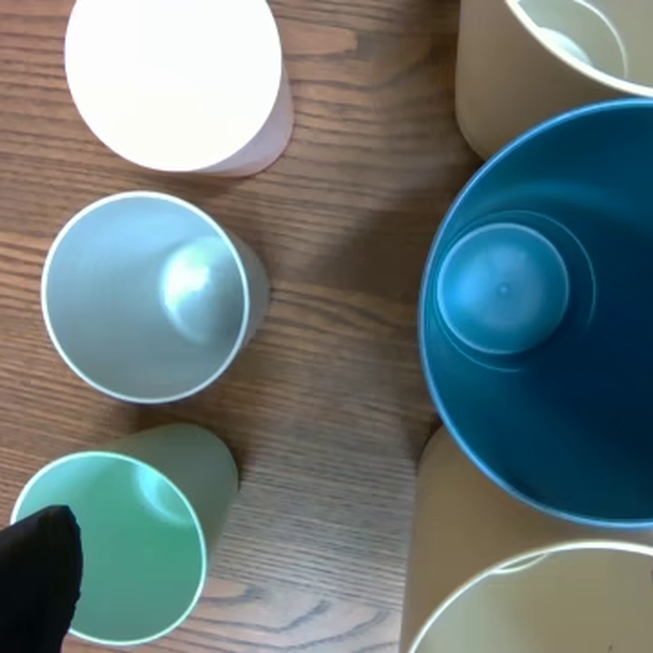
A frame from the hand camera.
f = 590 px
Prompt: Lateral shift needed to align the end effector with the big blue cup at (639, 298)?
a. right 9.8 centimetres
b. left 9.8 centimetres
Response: a

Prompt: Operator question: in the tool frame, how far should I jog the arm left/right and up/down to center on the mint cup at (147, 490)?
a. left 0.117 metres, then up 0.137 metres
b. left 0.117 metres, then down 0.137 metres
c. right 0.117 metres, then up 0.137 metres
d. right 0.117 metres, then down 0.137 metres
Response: b

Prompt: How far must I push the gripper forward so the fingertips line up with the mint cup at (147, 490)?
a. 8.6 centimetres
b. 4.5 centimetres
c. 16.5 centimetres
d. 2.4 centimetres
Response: c

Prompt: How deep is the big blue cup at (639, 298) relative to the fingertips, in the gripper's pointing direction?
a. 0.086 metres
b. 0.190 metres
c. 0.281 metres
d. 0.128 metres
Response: d

